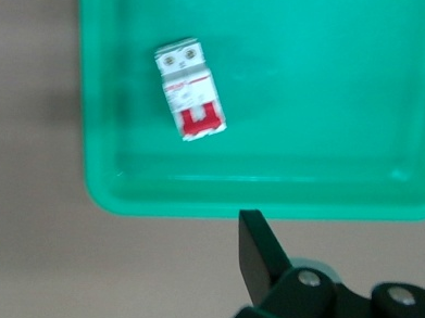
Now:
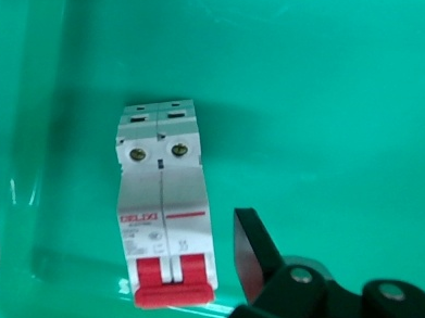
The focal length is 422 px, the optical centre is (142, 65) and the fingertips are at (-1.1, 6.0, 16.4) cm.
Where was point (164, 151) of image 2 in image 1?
[182, 57]
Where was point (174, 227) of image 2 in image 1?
[194, 88]
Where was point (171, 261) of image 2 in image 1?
[196, 108]
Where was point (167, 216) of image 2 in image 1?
[190, 82]
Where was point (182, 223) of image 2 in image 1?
[198, 84]
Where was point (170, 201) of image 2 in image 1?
[189, 76]
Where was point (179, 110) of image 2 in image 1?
[187, 39]
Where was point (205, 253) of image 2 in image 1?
[213, 100]
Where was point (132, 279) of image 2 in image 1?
[178, 124]
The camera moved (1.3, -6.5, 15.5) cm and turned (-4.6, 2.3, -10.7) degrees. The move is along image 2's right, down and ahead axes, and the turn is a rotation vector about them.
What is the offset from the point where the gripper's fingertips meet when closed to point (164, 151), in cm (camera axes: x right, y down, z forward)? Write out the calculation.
In image 1: (182, 57)
Lens distortion: small
Corrected for the turn = (182, 57) rotated by (4.6, -2.3, 10.7) degrees = (169, 29)
Shift in y = 29 - 151 = -122 px
Pixels from centre = 29 - 65 = -36 px
Depth = (focal length * move down - pixels from centre * move ahead) / shift = (422 * (-6.5) - (-36) * 15.5) / (-122) = (-2743 - (-558)) / (-122) = -2185 / (-122) = 17.9 cm
Right of the camera = (x - centre x) * depth / focal length = (164 - 142) * 17.9 / 422 = 0.9 cm
Down from the camera = (y - centre y) * depth / focal length = (151 - 65) * 17.9 / 422 = 3.6 cm
Offset = (right, down, depth) - fingertips = (0.9, 3.6, 17.9) - (-1.1, 6.0, 16.4) = (2.0, -2.4, 1.5) cm
Between the fingers? no
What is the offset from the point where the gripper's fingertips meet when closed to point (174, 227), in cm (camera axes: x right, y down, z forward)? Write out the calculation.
In image 1: (194, 88)
Lens distortion: small
Corrected for the turn = (194, 88) rotated by (4.6, -2.3, 10.7) degrees = (175, 62)
Shift in y = 62 - 227 = -165 px
Pixels from centre = 62 - 65 = -3 px
Depth = (focal length * move down - pixels from centre * move ahead) / shift = (422 * (-6.5) - (-3) * 15.5) / (-165) = (-2743 - (-46.5)) / (-165) = -2696.5 / (-165) = 16.3 cm
Right of the camera = (x - centre x) * depth / focal length = (174 - 142) * 16.3 / 422 = 1.2 cm
Down from the camera = (y - centre y) * depth / focal length = (227 - 65) * 16.3 / 422 = 6.3 cm
Offset = (right, down, depth) - fingertips = (1.2, 6.3, 16.3) - (-1.1, 6.0, 16.4) = (2.3, 0.3, -0.1) cm
Between the fingers? maybe
